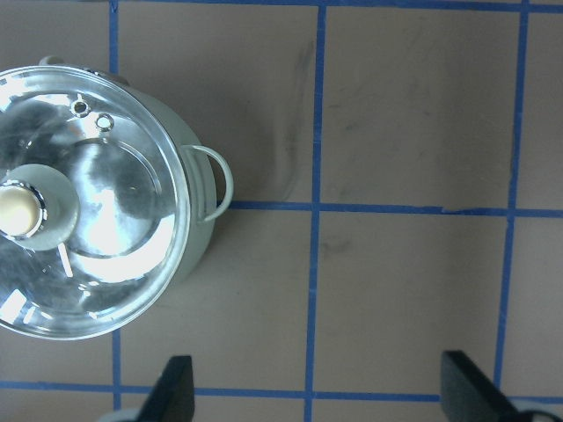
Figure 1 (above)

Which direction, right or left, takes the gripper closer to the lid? left
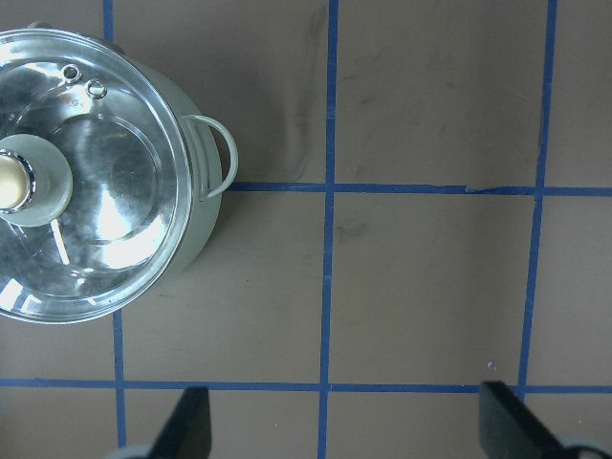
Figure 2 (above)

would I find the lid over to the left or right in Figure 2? left
